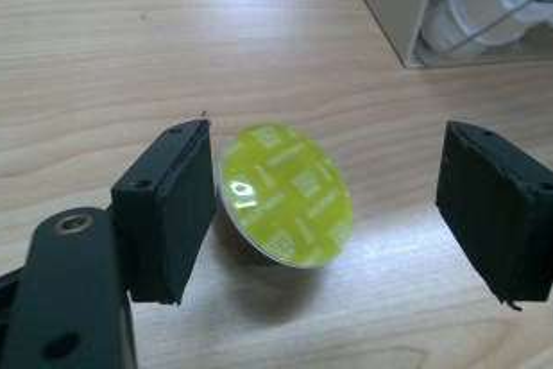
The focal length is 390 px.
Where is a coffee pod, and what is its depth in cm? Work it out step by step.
Pixel: (285, 196)
Opposite edges: (231, 142), (340, 251)
Span in pixels = sqrt((340 - 231)^2 + (251 - 142)^2) = 154 px
True span: about 5.2 cm
Depth = focal length * true span / span in pixels = 390 * 5.2 / 154 = 13.2 cm
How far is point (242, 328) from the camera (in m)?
0.137
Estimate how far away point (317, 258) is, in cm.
12.6
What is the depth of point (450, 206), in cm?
10.2
